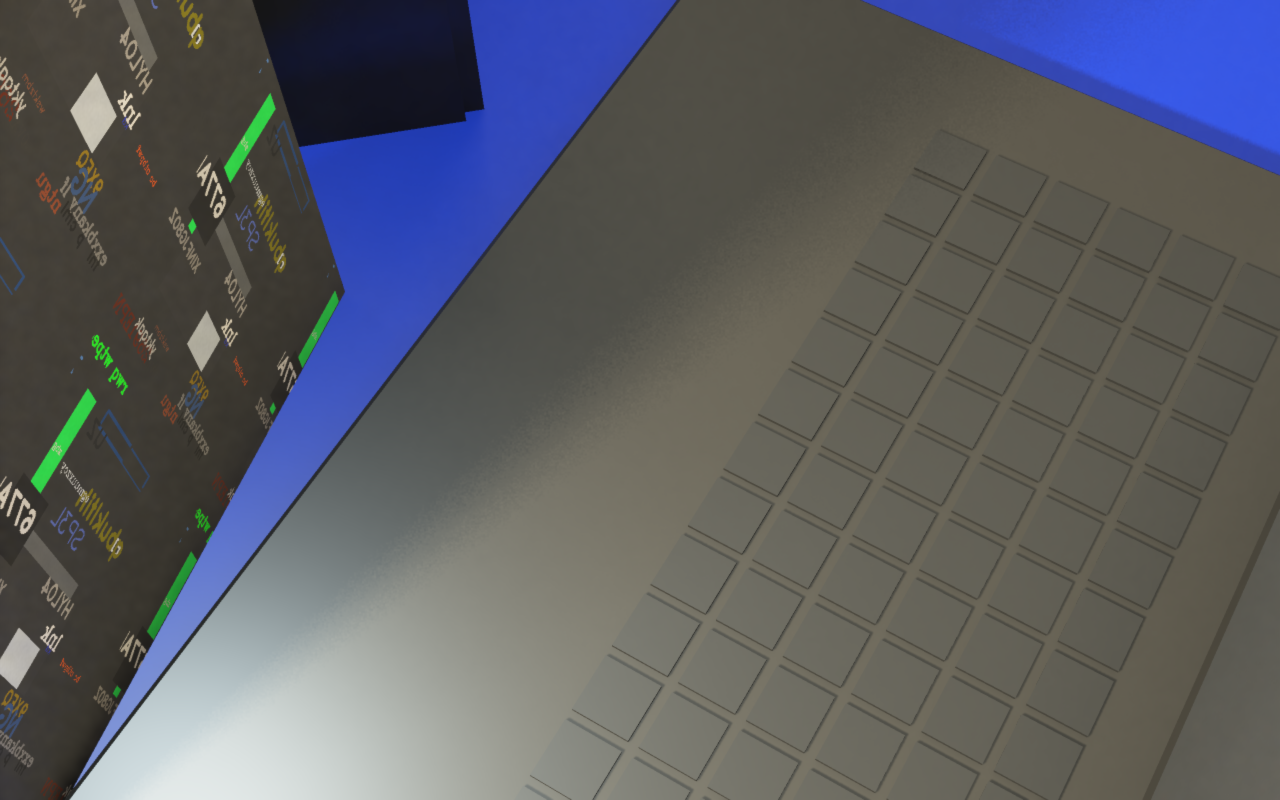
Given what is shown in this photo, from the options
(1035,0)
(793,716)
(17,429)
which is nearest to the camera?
(17,429)

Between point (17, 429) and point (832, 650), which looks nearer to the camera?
point (17, 429)

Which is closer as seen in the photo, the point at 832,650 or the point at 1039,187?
the point at 832,650

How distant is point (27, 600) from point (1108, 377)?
0.913 ft

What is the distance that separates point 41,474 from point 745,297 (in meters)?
0.197

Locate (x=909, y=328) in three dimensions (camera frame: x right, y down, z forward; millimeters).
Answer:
(74, -20, 447)

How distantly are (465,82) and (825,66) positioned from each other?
0.360 ft

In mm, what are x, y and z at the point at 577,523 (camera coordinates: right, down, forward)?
(-16, 32, 421)

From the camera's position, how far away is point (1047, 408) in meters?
0.434

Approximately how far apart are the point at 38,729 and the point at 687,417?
179 millimetres

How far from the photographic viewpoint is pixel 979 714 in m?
0.394

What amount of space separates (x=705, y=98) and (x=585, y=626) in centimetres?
17.2

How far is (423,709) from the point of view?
397 millimetres

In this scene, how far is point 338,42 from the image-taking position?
462 mm

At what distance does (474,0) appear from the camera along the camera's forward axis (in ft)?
1.725

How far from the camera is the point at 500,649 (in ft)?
1.327

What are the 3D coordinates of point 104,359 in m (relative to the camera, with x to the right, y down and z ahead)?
(-0.116, -0.009, 0.352)

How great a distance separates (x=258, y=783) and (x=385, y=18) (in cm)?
21.2

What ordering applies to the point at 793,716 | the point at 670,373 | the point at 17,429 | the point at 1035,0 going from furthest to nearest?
1. the point at 1035,0
2. the point at 670,373
3. the point at 793,716
4. the point at 17,429

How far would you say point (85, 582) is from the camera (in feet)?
1.227

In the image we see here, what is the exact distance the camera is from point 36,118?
11.85 inches

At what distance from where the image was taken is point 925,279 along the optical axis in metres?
0.455
